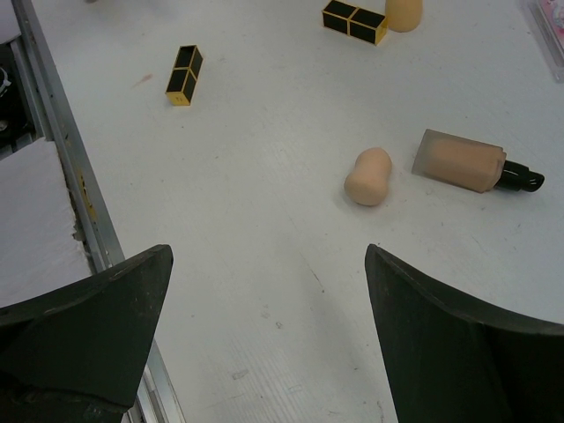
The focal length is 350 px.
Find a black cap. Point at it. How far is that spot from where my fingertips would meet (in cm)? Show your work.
Where the fingertips would meet: pixel (267, 255), depth ≈ 14.9 cm
Black cap: pixel (517, 178), depth ≈ 28.3 cm
Forward = object depth - fingertip depth = 28.3 - 14.9 = 13.4 cm
Right of the fingertips ≈ 20.1 cm
Down from the fingertips ≈ -4.8 cm
Distance = √(forward² + right² + down²) = √(13.4² + 20.1² + (-4.8)²) = 24.6 cm
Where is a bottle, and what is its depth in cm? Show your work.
Position in the image: (477, 166)
Edge pixels: (473, 189), (486, 144)
Apparent size = √((486 - 473)² + (189 - 144)²) = 47 px
True size ≈ 4.0 cm
Depth = focal length · true size / apparent size = 350 · 4.0 / 47 = 29.8 cm
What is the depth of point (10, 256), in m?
0.38
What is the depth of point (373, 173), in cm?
29.8
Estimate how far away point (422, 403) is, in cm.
9.2
